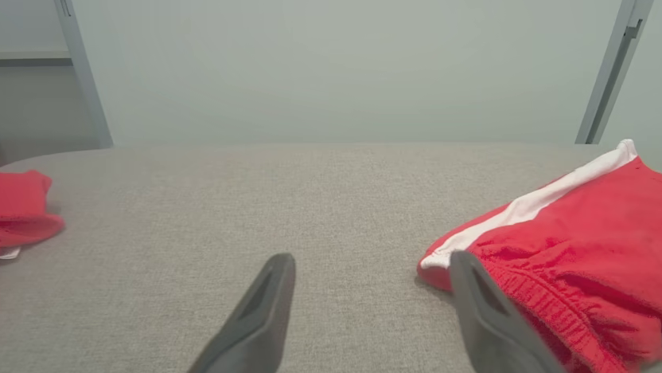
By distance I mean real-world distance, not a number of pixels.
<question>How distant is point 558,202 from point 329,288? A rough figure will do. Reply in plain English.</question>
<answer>The distance is about 8 inches.</answer>
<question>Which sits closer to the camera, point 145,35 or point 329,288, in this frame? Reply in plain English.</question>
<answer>Should be point 329,288.</answer>
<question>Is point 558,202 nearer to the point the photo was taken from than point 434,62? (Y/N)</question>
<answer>Y.</answer>
